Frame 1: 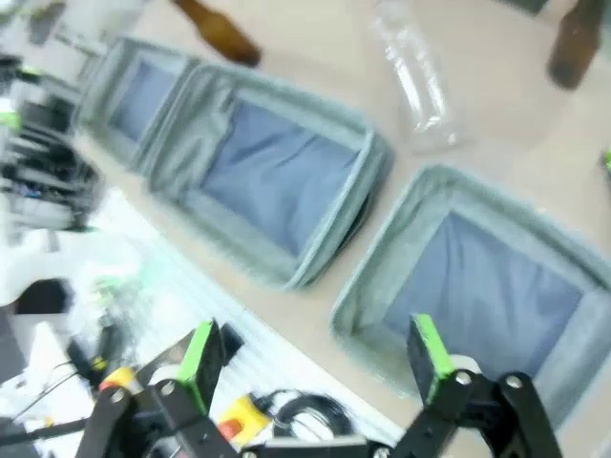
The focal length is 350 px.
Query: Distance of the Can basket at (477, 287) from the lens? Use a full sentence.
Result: From the lens, the Can basket at (477, 287) is about 0.365 m away.
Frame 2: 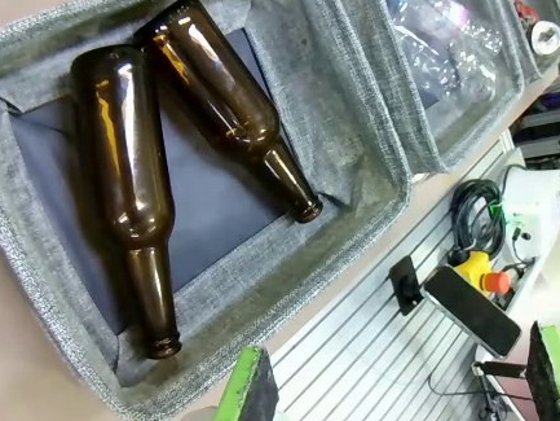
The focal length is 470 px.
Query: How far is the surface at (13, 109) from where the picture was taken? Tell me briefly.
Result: The depth of the surface at (13, 109) is 0.257 m.
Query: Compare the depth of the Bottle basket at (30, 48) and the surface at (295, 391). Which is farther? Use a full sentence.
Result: When the Bottle basket at (30, 48) and the surface at (295, 391) are compared by camera distance, the farther is the surface at (295, 391).
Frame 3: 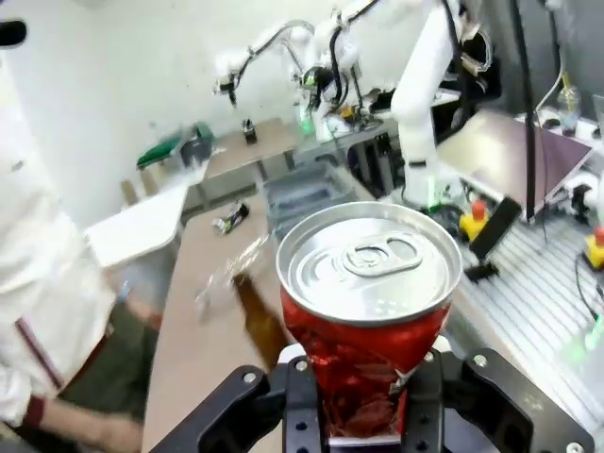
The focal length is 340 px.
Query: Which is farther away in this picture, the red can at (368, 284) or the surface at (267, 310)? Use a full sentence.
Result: Comparing the surface at (267, 310) and the red can at (368, 284), the more distant object is the surface at (267, 310).
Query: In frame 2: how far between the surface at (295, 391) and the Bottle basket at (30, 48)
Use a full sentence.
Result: The 3D distance between the surface at (295, 391) and the Bottle basket at (30, 48) comes to 0.501 m.
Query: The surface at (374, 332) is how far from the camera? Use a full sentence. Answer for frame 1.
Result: The distance between the lens and the surface at (374, 332) is 0.399 m.
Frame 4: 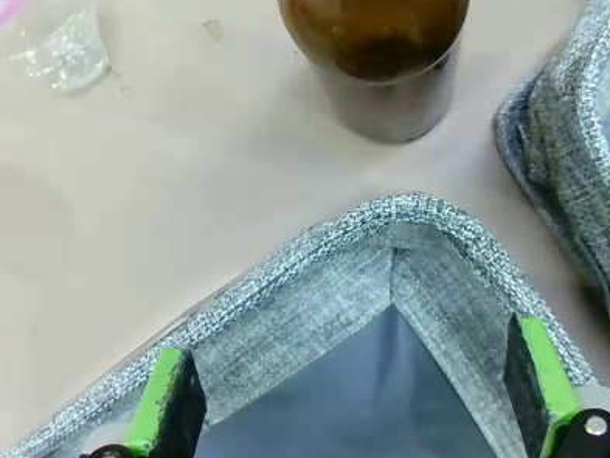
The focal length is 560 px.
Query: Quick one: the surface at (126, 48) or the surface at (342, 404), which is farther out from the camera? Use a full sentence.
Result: Measured from the camera, the farther of the surface at (342, 404) and the surface at (126, 48) is the surface at (126, 48).
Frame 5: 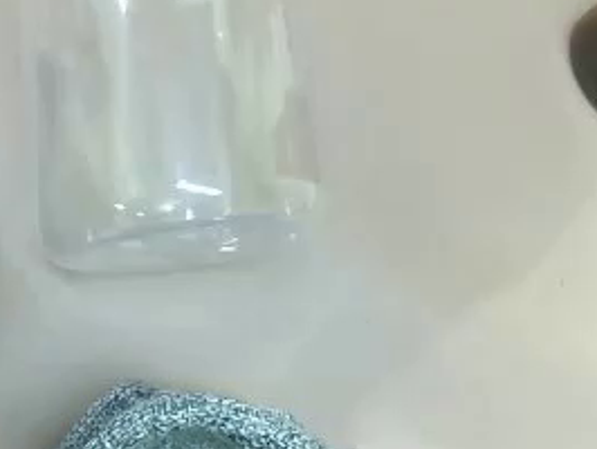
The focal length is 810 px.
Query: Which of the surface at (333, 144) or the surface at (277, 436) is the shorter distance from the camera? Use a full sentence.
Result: Between the surface at (333, 144) and the surface at (277, 436), the one more in the foreground is the surface at (277, 436).
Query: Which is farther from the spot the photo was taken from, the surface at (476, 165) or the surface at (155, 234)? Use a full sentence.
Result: Between the surface at (155, 234) and the surface at (476, 165), the one that lies farther from the camera is the surface at (476, 165).
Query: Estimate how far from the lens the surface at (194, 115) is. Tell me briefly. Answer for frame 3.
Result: The depth of the surface at (194, 115) is 2.494 m.
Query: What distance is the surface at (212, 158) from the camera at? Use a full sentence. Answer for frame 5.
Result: The camera sees the surface at (212, 158) at a depth of 0.277 m.
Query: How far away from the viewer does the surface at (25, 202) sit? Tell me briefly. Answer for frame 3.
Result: The surface at (25, 202) sits 0.471 m from the camera.
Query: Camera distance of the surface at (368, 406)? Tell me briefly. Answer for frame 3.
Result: The depth of the surface at (368, 406) is 0.092 m.
